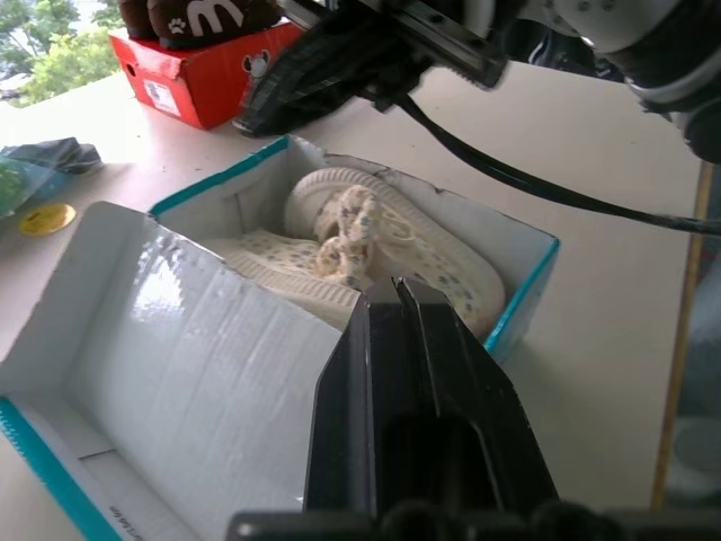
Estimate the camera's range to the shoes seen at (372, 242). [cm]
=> approximately 26.0 centimeters
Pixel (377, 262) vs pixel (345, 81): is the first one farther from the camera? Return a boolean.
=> true
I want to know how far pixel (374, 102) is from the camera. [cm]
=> approximately 18.2 centimeters
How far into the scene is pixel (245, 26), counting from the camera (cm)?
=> approximately 51.3 centimeters
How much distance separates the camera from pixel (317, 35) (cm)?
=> approximately 16.0 centimeters
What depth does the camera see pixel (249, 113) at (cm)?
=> approximately 15.5 centimeters
